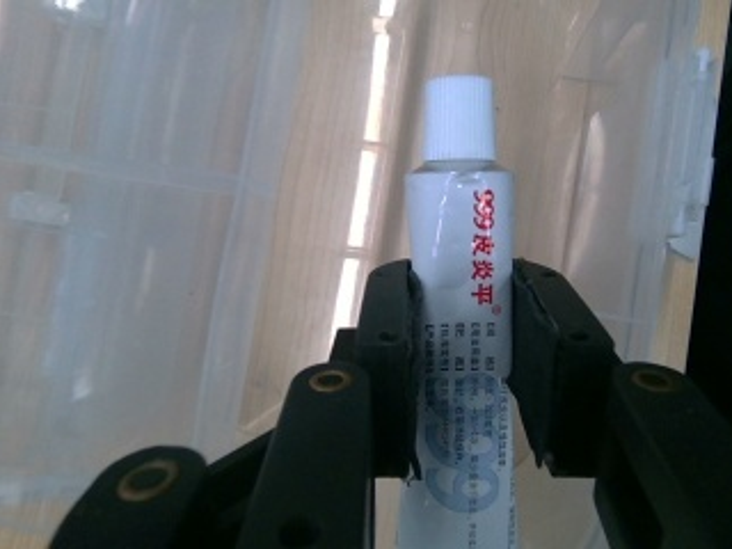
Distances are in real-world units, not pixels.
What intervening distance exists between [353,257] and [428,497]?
0.171m

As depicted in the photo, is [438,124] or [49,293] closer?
[438,124]

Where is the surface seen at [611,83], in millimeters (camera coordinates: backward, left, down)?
(-242, -126, -98)

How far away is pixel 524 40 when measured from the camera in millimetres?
248

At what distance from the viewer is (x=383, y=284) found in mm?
97

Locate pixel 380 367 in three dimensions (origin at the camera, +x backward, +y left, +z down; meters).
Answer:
(-0.076, -0.002, 0.014)

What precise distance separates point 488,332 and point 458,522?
37mm

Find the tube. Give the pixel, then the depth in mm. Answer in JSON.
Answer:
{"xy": [465, 284], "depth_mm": 96}

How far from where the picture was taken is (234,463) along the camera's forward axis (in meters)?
0.068

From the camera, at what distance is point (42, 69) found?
0.286m

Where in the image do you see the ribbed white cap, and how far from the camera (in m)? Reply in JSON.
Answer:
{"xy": [458, 113], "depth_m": 0.100}

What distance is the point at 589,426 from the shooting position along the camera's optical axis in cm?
7.7

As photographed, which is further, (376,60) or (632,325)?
(376,60)

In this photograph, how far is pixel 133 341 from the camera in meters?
0.275

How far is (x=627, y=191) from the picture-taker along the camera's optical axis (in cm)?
23.9

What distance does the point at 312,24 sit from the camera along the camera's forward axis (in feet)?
0.868

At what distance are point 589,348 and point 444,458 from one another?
0.125 feet

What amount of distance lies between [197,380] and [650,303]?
0.778 feet
